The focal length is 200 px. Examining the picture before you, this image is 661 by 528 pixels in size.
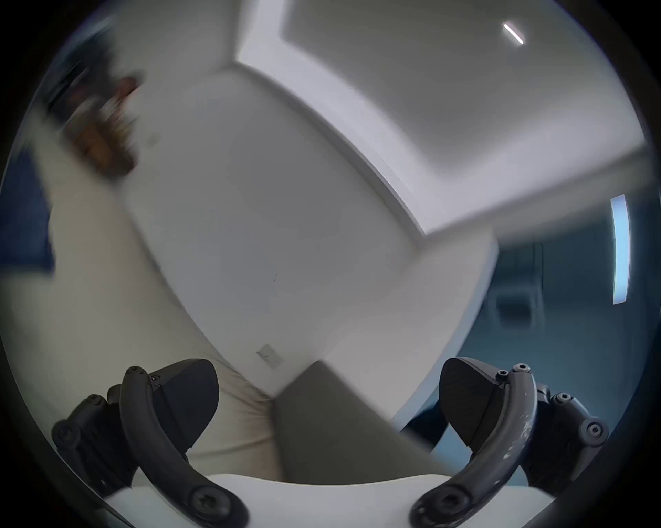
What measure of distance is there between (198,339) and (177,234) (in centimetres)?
75.4

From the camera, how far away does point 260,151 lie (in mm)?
1449

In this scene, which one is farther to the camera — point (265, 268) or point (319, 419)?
point (265, 268)

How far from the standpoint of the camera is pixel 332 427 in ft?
2.05

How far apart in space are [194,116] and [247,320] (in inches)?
79.18

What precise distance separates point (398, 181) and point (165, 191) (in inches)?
81.77

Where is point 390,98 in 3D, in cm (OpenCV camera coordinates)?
(52.8, -147.7, 127.6)

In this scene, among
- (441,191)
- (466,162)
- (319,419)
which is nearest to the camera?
(319,419)

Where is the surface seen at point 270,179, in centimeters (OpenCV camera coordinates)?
(-48.5, -68.5, 144.1)

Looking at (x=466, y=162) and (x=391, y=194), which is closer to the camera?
(x=466, y=162)

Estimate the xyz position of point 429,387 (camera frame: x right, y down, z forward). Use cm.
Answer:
(43.2, 54.1, 67.9)

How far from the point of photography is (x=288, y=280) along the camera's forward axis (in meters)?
1.38

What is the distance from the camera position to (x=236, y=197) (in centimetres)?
132.1

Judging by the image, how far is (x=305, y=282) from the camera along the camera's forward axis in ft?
4.64

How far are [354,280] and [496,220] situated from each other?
4.249 feet

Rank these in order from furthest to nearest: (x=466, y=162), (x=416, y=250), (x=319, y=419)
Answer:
(x=416, y=250) → (x=466, y=162) → (x=319, y=419)

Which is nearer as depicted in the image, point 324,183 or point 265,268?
point 265,268

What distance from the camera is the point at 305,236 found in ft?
4.83

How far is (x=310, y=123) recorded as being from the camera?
1.67 m

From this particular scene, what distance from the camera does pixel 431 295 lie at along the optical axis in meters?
1.18

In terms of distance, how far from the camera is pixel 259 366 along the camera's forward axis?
47.03 inches

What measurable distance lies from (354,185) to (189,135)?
1658 mm

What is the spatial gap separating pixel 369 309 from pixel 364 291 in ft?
0.52
